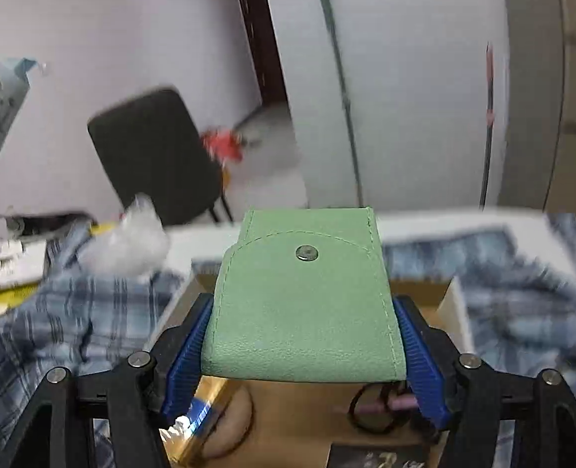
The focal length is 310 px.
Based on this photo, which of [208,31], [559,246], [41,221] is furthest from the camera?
[208,31]

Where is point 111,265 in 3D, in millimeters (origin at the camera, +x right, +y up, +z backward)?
(-224, -42, -342)

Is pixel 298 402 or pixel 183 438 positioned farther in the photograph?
pixel 298 402

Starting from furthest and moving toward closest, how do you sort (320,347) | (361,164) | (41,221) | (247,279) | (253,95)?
(253,95) → (361,164) → (41,221) → (247,279) → (320,347)

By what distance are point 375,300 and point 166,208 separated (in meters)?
1.081

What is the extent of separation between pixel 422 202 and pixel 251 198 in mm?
1133

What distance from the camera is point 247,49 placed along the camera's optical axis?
3454mm

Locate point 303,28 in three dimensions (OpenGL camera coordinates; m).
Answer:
(0.053, 0.812, -1.020)

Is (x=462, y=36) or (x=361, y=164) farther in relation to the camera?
(x=361, y=164)

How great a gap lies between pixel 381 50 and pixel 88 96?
67.51 inches

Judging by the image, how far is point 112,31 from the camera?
5.064 feet

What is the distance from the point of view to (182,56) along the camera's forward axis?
2345mm

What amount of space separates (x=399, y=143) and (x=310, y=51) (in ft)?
1.760

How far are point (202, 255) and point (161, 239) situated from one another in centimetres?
7.6

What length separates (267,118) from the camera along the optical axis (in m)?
3.484

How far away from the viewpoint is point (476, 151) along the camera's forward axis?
1115mm

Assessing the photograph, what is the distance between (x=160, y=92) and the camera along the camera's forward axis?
84.8cm

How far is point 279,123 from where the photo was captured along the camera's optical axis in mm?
3225

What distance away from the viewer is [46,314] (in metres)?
0.259

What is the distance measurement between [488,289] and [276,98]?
161.81 inches

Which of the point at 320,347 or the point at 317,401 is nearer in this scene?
the point at 320,347

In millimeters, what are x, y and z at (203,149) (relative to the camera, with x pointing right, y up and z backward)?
(-319, 315, -1097)

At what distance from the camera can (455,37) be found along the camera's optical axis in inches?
34.00
